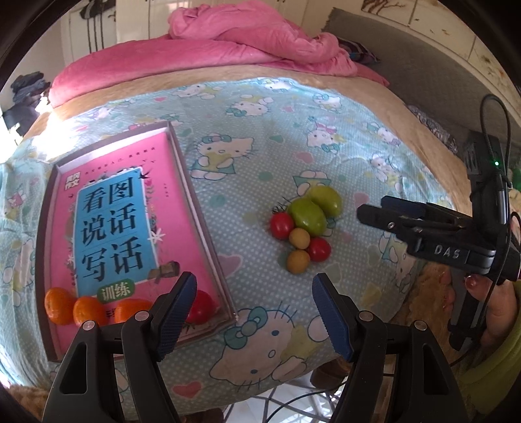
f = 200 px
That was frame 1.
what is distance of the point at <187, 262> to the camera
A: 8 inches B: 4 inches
A
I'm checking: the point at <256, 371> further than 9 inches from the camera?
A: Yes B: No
B
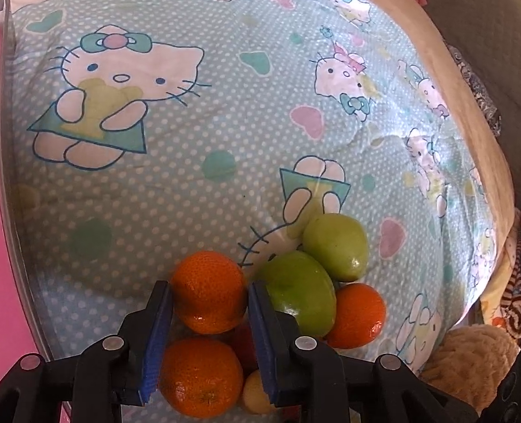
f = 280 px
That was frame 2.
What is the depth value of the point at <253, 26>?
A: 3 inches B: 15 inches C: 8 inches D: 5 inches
C
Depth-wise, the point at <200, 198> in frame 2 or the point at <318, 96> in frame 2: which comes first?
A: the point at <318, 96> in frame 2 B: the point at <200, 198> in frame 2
B
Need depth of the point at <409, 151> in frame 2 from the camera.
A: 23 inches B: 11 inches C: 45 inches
B
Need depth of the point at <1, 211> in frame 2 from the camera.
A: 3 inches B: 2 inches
A
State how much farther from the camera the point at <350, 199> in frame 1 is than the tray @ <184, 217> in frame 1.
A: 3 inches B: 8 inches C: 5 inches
A
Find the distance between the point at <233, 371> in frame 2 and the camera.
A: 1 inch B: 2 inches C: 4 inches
C
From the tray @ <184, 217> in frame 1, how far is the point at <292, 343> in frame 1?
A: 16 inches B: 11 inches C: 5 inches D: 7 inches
D
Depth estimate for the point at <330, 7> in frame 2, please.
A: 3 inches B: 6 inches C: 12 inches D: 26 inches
C
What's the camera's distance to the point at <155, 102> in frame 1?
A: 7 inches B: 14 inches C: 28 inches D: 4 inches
B
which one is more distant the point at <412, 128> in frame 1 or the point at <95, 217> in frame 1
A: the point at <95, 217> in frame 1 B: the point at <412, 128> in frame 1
B
